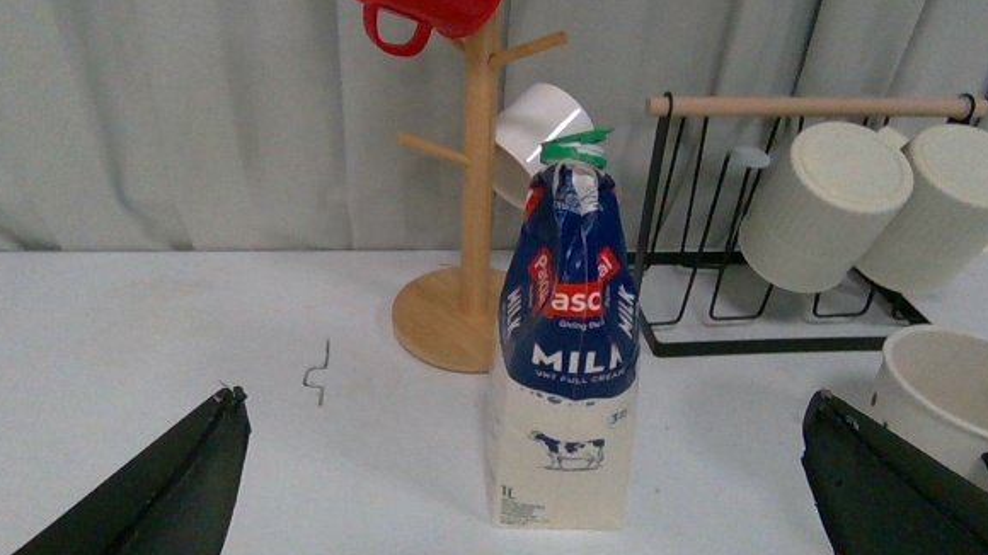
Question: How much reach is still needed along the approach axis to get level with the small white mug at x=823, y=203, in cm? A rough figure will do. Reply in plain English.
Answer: Only counting the approach direction, the small white mug at x=823, y=203 is forward of the fingertip plane by 30 centimeters.

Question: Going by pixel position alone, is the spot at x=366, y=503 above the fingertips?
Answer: No.

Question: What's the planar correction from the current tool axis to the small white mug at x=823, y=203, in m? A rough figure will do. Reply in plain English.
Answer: In the end effector's frame, pointing the fingers straight at the small white mug at x=823, y=203 calls for a shift of 0.22 meters right and 0.11 meters down.

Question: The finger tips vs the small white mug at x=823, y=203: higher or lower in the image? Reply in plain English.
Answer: In the image, the finger tips appear lower than the small white mug at x=823, y=203.

